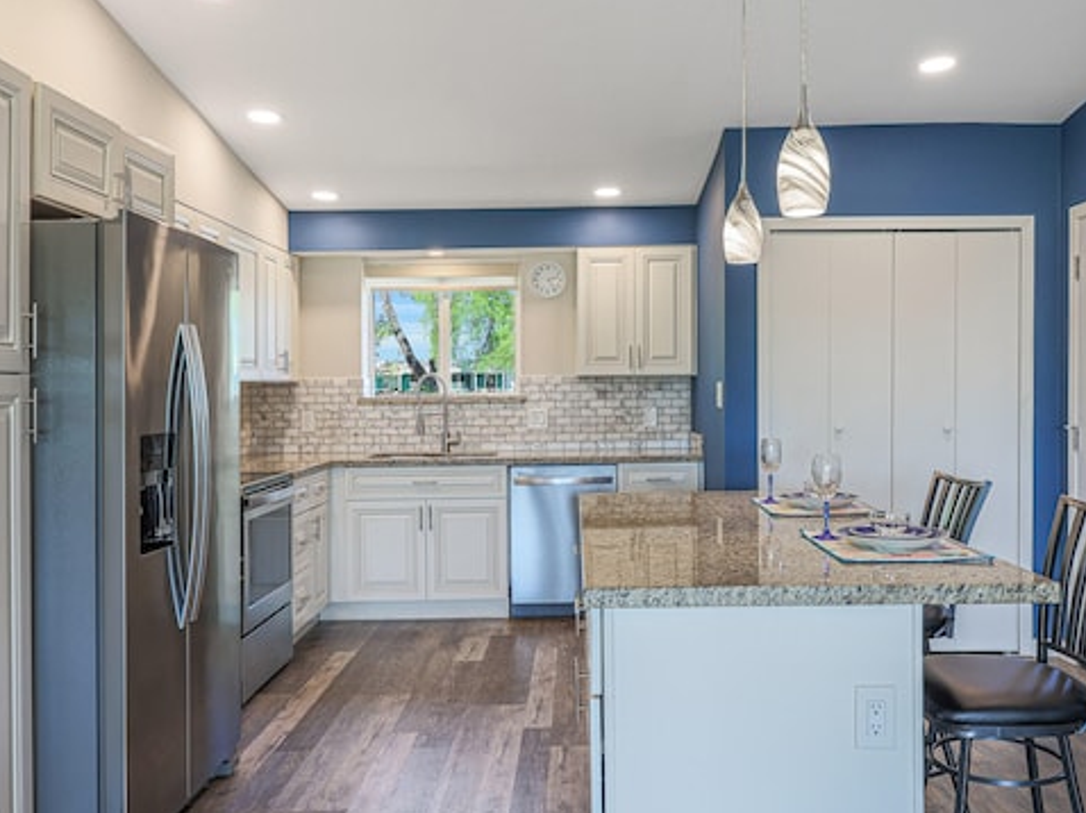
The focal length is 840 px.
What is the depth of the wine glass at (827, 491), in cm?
239.1
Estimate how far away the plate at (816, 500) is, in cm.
282.4
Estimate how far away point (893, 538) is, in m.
2.191
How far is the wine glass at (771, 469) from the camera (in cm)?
278.2
